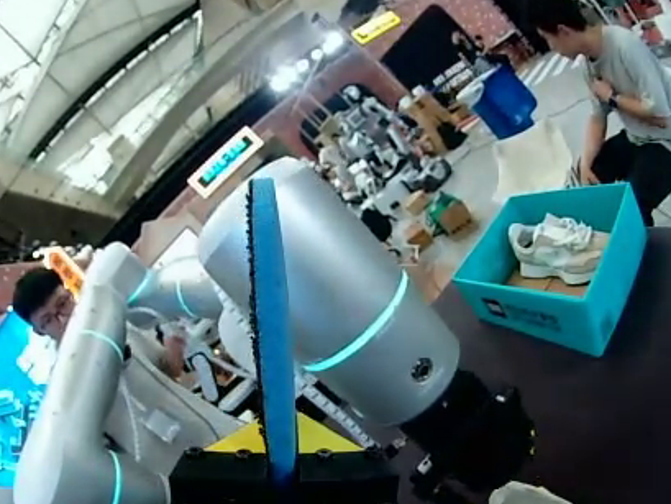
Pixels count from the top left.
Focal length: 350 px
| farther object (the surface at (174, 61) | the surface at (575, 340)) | The surface at (174, 61) |
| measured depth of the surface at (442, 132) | 5.00 metres |
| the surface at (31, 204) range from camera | 4.48 metres |
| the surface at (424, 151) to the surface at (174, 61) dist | 5.14 metres |
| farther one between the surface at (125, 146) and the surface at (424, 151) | The surface at (125, 146) |
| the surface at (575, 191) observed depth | 0.61 metres |
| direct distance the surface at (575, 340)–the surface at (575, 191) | 0.32 metres |
